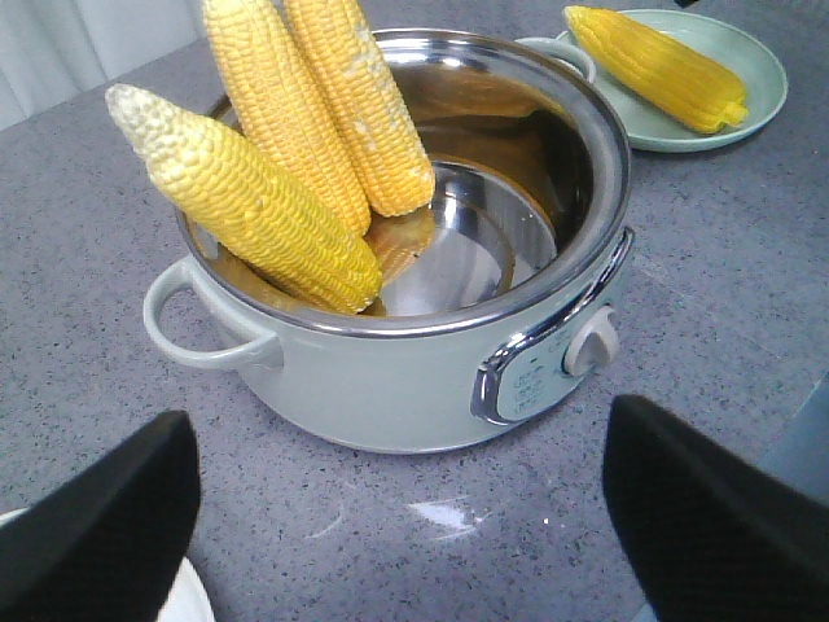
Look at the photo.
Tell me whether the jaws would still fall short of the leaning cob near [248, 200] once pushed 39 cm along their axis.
no
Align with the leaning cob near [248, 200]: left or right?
left
